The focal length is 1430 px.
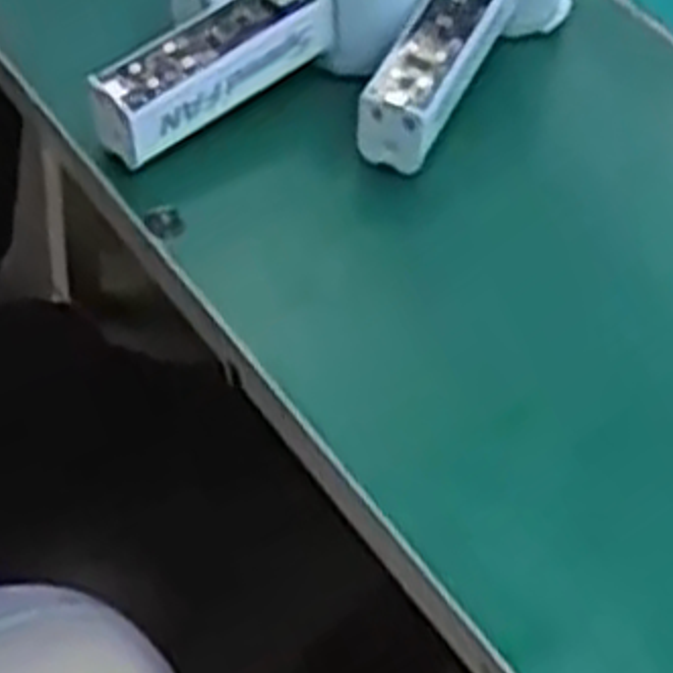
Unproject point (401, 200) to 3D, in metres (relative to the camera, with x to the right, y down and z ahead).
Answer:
(0.026, -0.054, 0.583)

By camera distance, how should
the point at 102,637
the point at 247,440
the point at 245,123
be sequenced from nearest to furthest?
1. the point at 102,637
2. the point at 245,123
3. the point at 247,440

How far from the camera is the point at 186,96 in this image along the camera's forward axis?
0.549 m

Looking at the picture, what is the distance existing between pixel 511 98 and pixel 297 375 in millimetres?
153

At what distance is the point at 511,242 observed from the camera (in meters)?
0.603

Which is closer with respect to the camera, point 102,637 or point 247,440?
point 102,637

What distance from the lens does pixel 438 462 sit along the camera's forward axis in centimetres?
59.9

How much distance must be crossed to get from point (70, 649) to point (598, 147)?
0.982 feet

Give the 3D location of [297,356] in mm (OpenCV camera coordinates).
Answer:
(-15, 8, 572)

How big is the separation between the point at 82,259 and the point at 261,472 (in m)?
0.636

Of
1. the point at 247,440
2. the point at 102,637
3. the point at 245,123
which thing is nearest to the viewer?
the point at 102,637

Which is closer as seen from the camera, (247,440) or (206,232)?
(206,232)

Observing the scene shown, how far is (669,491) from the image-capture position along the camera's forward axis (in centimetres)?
62.2

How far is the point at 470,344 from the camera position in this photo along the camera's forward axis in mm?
602

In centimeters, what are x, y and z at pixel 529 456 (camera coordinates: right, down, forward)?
(8.2, 5.1, 61.0)

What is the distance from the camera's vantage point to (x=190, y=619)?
0.942m

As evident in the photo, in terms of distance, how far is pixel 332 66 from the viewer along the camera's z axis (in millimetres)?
592

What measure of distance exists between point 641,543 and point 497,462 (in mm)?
73

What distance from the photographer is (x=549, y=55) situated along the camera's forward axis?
631mm

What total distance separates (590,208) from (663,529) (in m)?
0.141

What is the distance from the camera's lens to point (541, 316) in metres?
0.609

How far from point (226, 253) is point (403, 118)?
83 mm
